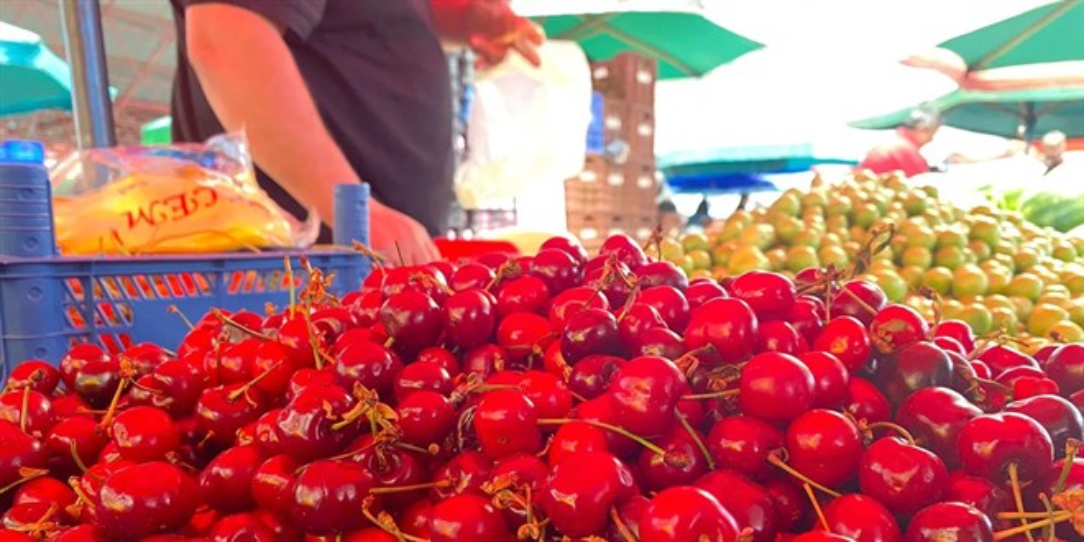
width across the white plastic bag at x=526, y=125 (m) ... 0.23
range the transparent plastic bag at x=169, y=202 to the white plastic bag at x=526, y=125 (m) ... 1.00
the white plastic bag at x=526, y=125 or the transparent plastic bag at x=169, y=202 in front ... transparent plastic bag
